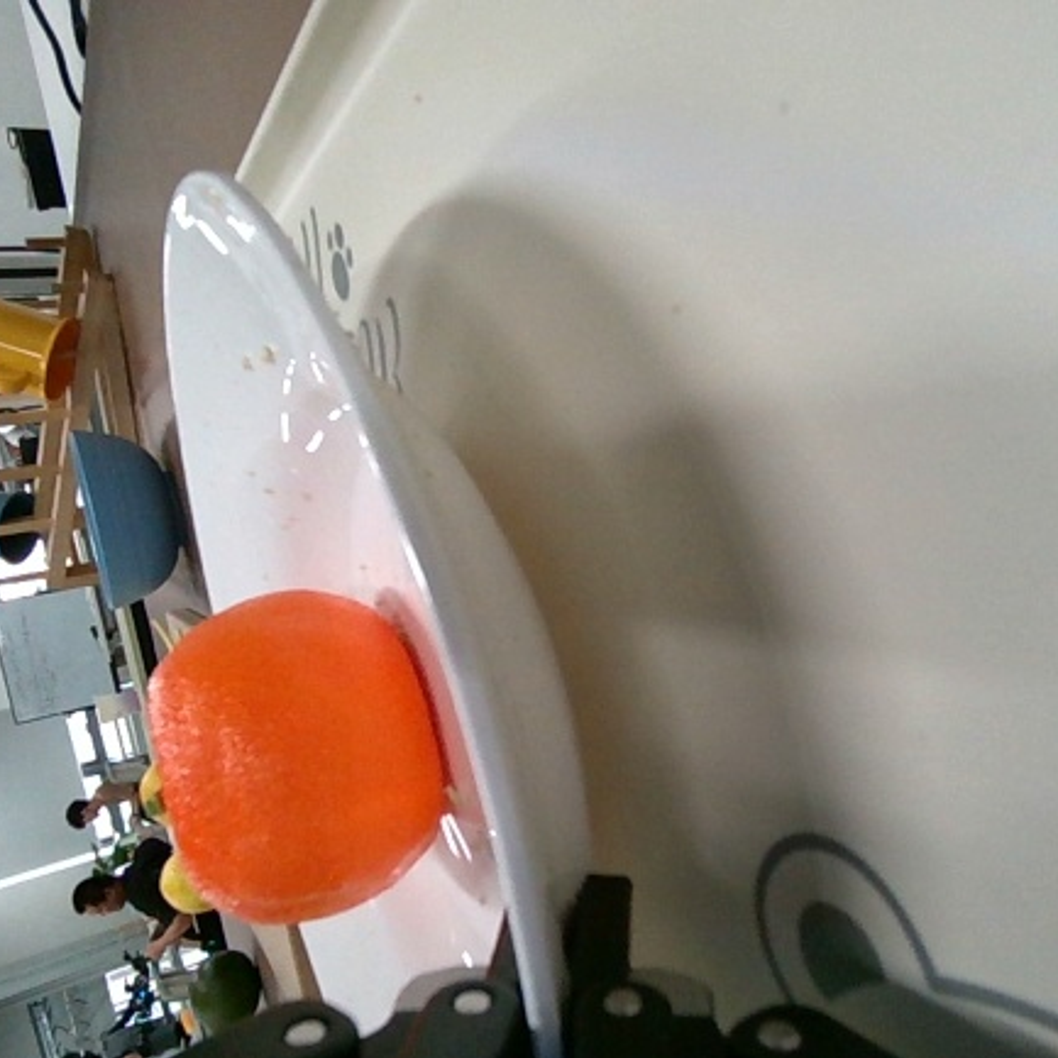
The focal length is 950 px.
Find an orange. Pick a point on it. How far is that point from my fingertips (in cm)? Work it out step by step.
Where the fingertips would meet: pixel (576, 934), depth ≈ 16.4 cm
Orange: pixel (294, 734), depth ≈ 17.9 cm
Forward = object depth - fingertip depth = 17.9 - 16.4 = 1.5 cm
Right of the fingertips ≈ -5.5 cm
Down from the fingertips ≈ -3.2 cm
Distance = √(forward² + right² + down²) = √(1.5² + (-5.5)² + (-3.2)²) = 6.5 cm
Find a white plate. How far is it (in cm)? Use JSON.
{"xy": [326, 487], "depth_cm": 22.9}
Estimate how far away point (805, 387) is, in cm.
11.4
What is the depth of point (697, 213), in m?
0.12
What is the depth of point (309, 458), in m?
0.23
